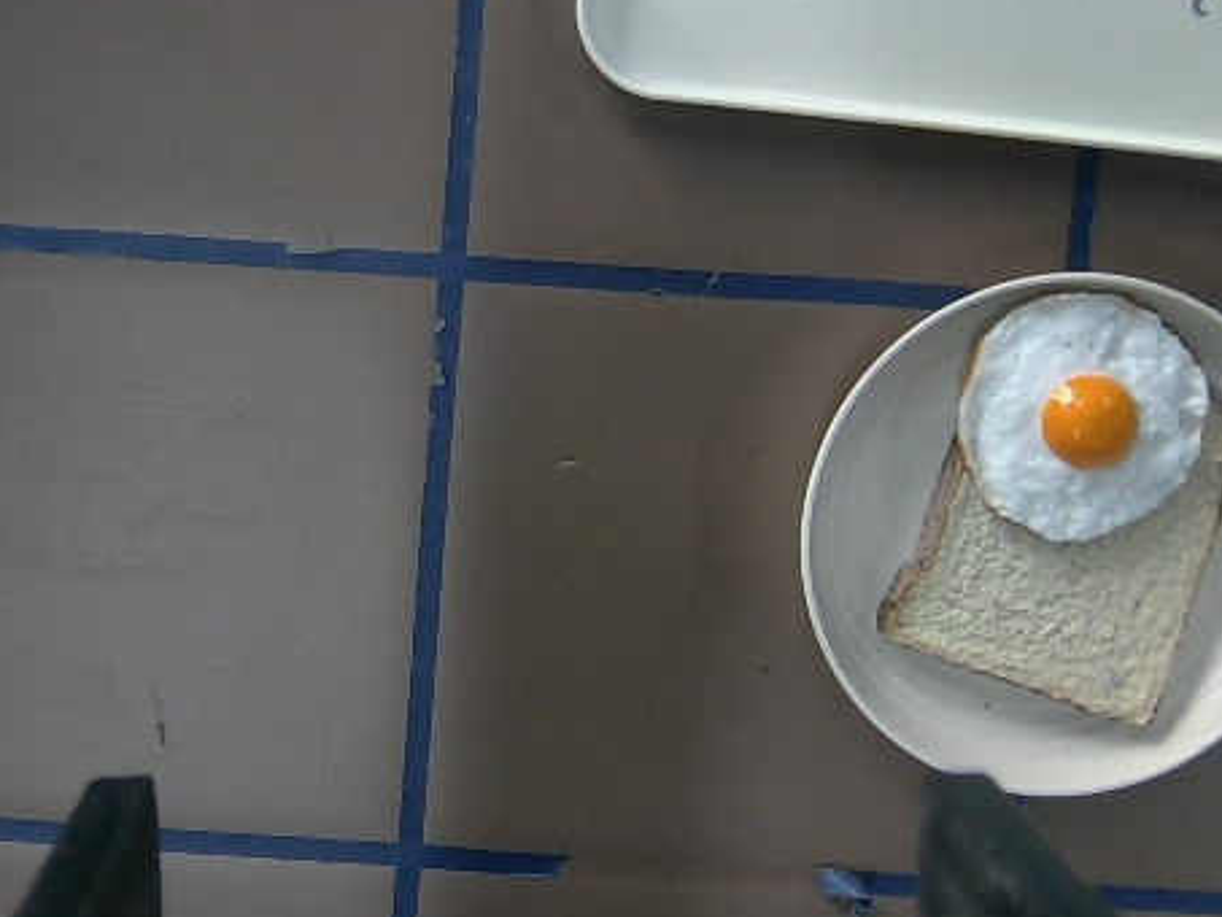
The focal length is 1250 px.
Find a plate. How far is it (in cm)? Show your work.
Location: (958, 718)
Endpoints: (1043, 276), (1043, 794)
Apparent size = 794 - 276 = 518 px
Actual size ~ 19.7 cm
Distance = focal length * actual size / apparent size = 1250 * 19.7 / 518 = 47.5 cm
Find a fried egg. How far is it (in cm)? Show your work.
Location: (1085, 395)
Endpoints: (1026, 524), (1136, 304)
Apparent size = sqrt((1136 - 1026)**2 + (524 - 304)**2) = 246 px
Actual size ~ 9.0 cm
Distance = focal length * actual size / apparent size = 1250 * 9.0 / 246 = 45.7 cm
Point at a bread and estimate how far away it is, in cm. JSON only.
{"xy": [1066, 621], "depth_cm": 47.2}
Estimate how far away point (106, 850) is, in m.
0.127
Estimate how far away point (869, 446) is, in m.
0.479
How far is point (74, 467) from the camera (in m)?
0.489
